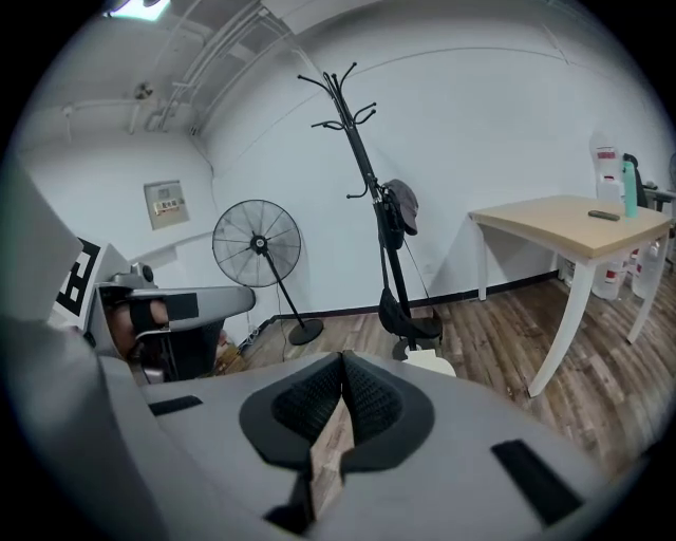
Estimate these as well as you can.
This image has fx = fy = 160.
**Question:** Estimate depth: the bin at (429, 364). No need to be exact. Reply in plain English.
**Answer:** Looks like 0.5m.

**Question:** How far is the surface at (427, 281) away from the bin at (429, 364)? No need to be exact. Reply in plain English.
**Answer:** ~1.0m

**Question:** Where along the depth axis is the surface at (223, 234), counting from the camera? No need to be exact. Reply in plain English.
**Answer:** About 1.2m from the camera.

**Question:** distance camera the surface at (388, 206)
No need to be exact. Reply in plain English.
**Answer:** Maybe 0.7m.

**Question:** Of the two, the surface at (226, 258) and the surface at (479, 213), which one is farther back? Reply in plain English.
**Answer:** The farther one is the surface at (226, 258).

